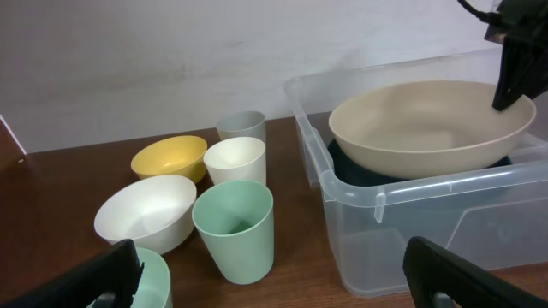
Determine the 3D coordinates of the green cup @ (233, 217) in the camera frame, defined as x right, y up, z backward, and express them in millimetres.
(-45, -67, -298)

